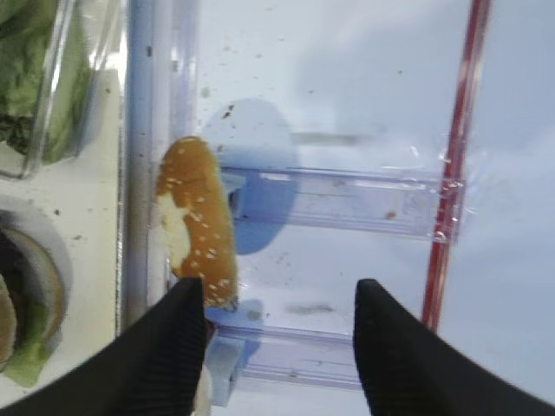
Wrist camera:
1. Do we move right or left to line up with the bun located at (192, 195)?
Left, no doubt.
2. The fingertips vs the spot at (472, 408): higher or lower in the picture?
The fingertips are higher in the picture.
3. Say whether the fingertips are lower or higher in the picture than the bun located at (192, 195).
In the picture, the fingertips appear lower than the bun located at (192, 195).
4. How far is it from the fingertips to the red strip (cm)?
Looks like 17.0 centimeters.
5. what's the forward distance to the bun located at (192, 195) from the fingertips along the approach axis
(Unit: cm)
Around 7.9 centimeters to go.
